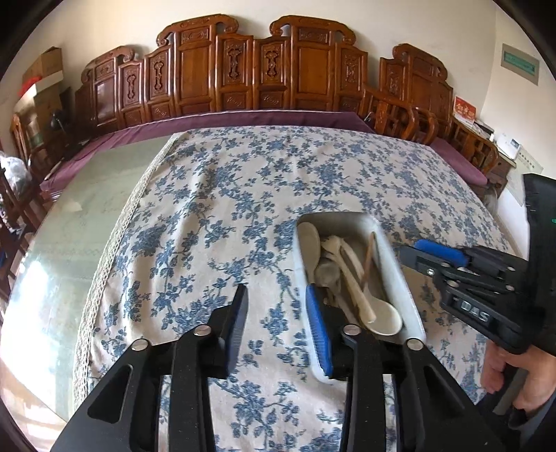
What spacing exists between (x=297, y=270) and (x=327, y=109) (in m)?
1.232

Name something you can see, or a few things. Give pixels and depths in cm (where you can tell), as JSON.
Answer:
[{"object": "grey metal tray", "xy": [394, 275], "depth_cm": 23.7}, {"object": "tabletop", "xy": [87, 209]}, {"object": "blue-flowered tablecloth", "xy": [226, 216], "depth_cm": 34.9}]

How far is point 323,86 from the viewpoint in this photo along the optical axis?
1032 mm

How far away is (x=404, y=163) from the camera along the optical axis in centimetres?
52.7

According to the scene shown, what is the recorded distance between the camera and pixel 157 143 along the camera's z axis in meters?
0.547

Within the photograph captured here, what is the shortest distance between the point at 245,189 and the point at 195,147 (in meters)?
0.238

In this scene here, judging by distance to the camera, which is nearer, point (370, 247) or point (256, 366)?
point (256, 366)

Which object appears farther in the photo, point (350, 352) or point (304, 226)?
point (304, 226)

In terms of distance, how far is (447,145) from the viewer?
40.51 inches

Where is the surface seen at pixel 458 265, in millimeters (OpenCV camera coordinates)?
(166, 26, 144)

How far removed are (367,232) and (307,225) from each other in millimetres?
97

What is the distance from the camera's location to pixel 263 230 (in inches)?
13.00

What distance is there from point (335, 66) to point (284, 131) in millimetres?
854

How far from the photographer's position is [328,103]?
109.5 cm

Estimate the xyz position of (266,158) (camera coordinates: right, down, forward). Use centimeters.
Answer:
(-2.6, -18.5, 47.8)

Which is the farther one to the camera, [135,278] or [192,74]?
[192,74]

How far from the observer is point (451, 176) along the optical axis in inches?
20.73

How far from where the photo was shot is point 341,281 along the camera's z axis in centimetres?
25.5
